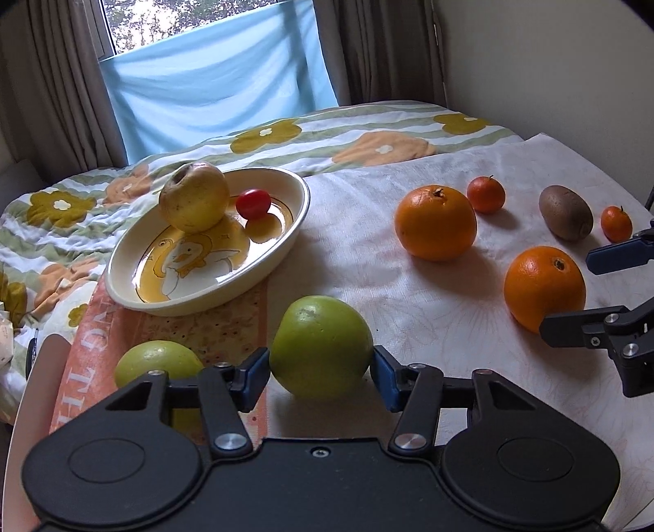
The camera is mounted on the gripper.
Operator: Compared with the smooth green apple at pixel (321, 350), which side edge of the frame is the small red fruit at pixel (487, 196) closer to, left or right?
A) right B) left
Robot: A) right
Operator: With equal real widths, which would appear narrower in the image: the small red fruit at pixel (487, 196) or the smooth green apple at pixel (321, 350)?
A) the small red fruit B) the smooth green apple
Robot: A) the small red fruit
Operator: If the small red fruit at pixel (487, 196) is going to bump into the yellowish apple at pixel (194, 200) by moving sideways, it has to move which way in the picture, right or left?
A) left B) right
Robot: A) left
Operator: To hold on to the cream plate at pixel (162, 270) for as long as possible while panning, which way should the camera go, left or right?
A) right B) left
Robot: B) left
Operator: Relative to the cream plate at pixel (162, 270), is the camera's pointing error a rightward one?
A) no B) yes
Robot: B) yes
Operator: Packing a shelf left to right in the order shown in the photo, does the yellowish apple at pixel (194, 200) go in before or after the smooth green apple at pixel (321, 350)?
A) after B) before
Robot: B) before
